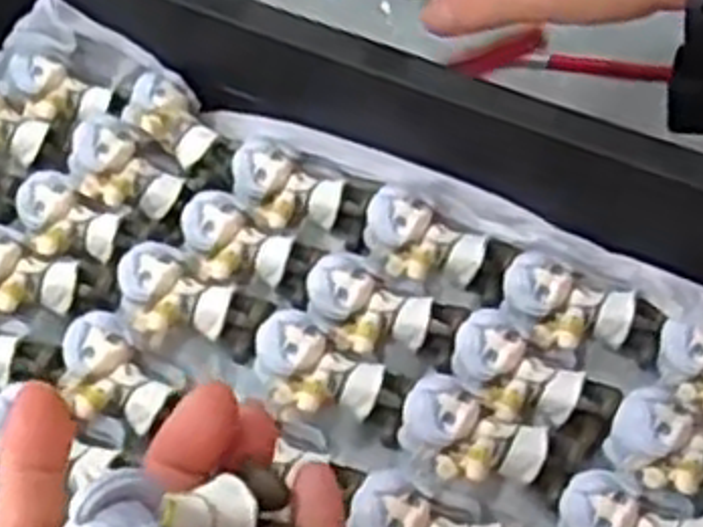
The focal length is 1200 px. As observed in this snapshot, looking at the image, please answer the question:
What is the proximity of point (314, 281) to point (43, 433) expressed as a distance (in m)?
0.176

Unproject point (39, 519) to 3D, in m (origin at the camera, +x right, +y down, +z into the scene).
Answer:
(-0.074, 0.062, 0.288)

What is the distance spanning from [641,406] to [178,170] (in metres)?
0.232

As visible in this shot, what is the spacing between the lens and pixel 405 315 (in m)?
0.453

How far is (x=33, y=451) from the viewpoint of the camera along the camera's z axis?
294 millimetres

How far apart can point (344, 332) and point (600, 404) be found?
0.100 metres

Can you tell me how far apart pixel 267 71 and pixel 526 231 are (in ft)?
0.445

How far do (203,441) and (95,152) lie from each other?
23.4cm

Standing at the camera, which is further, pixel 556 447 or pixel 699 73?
pixel 699 73

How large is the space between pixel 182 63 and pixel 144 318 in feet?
0.446

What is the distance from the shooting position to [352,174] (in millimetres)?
506

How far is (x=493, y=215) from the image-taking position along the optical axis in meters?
0.478

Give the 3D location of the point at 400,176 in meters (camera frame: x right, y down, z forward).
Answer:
(0.021, -0.035, 0.493)

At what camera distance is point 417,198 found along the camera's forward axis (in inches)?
18.92

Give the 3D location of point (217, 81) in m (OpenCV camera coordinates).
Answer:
(-0.058, -0.079, 0.536)

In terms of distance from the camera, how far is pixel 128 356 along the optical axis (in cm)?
44.7

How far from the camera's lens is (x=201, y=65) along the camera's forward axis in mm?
537

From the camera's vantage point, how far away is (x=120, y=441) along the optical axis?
0.438m

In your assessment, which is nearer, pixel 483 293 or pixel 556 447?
pixel 556 447

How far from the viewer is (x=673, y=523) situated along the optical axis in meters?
0.378
